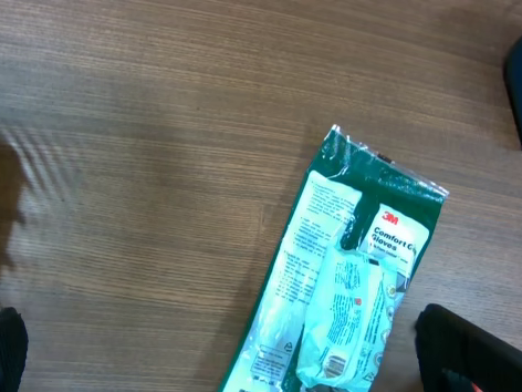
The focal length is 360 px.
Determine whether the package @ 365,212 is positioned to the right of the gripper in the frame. Yes
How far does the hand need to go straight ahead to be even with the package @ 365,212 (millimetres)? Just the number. 216
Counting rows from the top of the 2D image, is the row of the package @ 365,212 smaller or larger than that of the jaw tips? Smaller
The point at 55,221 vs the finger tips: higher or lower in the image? Higher
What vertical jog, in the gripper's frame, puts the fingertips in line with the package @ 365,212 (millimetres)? down 80
